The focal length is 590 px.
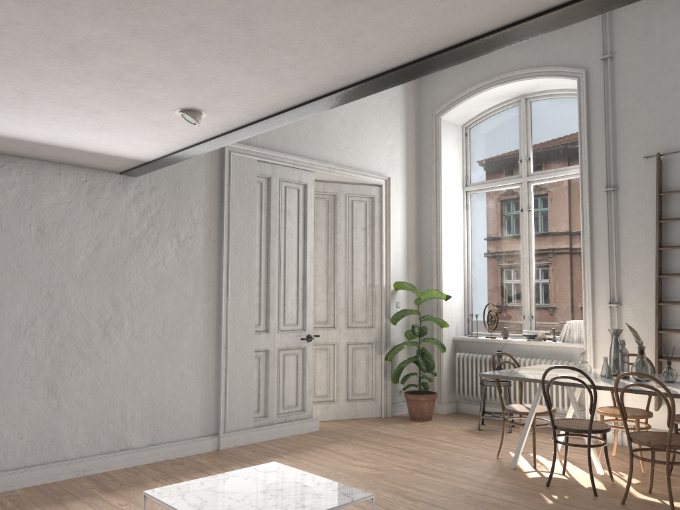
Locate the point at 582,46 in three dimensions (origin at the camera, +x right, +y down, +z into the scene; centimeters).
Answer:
(256, -226, 623)

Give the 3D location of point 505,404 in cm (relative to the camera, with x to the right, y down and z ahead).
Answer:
(195, 170, 697)

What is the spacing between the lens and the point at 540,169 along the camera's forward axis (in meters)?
7.05

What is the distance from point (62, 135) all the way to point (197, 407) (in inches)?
106

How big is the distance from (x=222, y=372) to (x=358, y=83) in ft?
11.5

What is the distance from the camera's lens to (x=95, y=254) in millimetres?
4819

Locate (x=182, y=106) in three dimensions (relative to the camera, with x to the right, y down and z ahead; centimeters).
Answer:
(-88, -86, 329)

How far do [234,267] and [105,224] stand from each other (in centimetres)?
129

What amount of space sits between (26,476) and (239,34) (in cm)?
373

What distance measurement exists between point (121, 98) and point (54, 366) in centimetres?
243

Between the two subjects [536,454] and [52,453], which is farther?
[536,454]

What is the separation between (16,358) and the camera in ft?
14.4

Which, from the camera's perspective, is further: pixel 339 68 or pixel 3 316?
pixel 3 316

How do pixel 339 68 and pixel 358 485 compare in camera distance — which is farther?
pixel 358 485

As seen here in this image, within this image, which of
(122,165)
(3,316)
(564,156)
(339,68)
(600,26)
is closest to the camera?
(339,68)

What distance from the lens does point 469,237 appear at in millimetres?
7715

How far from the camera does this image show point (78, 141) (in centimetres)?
400

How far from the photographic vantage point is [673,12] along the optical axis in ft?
18.3

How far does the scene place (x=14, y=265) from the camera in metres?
4.41

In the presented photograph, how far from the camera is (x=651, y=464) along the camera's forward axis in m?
4.23

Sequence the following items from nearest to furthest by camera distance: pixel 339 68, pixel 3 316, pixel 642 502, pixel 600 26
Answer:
pixel 339 68
pixel 642 502
pixel 3 316
pixel 600 26

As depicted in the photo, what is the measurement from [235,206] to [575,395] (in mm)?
3622

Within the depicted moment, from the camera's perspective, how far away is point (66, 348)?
463 centimetres
